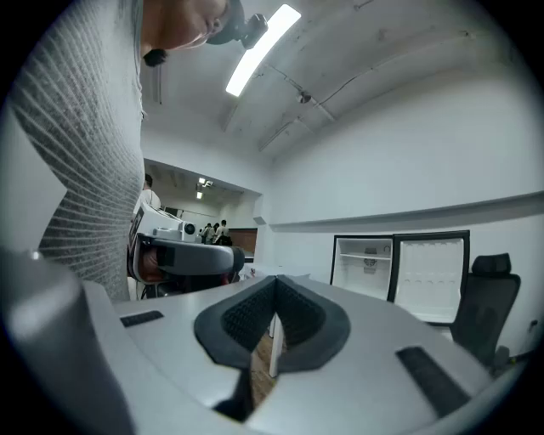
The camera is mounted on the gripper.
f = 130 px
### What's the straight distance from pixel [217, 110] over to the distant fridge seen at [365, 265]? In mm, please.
about 3441mm

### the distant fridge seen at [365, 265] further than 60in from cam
no

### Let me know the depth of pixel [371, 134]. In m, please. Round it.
about 1.26m

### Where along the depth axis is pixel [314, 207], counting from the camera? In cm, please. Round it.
about 186cm

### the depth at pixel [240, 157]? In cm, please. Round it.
about 274cm

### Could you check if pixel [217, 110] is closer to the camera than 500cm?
yes

